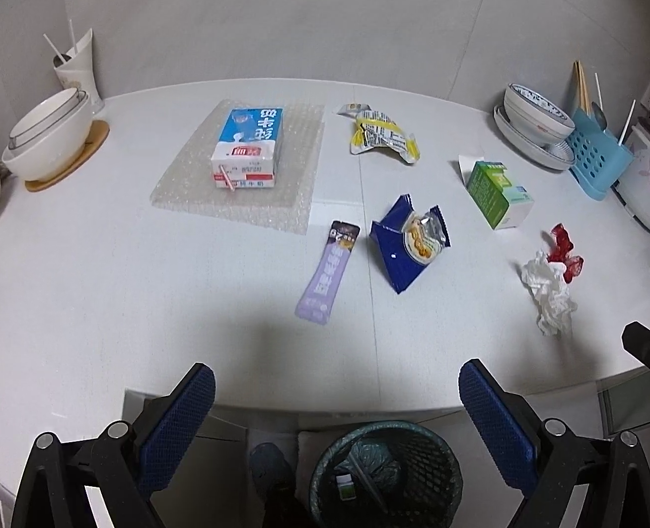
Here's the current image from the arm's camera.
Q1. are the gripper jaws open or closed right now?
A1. open

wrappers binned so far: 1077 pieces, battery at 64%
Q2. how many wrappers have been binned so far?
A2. 1077 pieces

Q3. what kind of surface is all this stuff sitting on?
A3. a white countertop

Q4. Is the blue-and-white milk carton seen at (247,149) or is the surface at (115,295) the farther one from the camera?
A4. blue-and-white milk carton seen at (247,149)

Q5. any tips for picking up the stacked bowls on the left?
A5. Keep the stack level and grip it gently so the bowls don't slip or chip.

